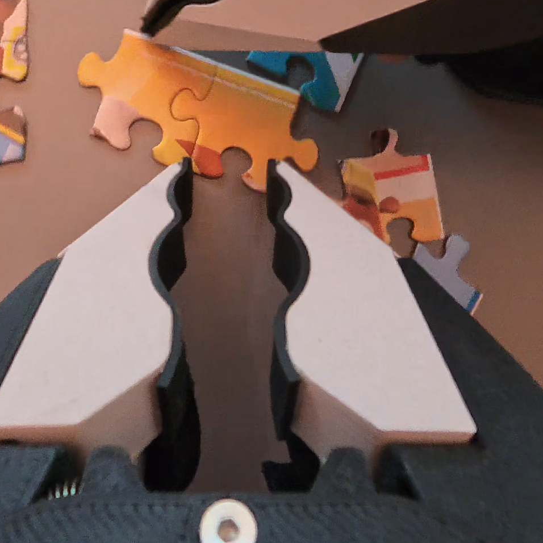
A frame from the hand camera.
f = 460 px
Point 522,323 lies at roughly 19.1 centimeters from the camera.
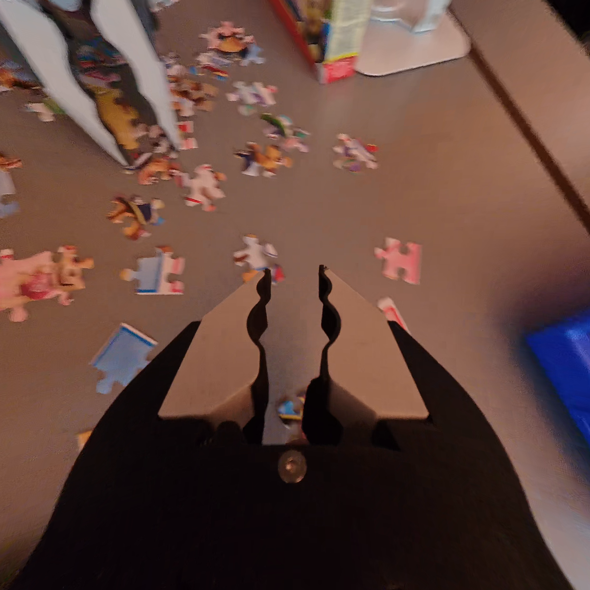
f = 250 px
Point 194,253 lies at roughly 22.1 centimeters from the camera.
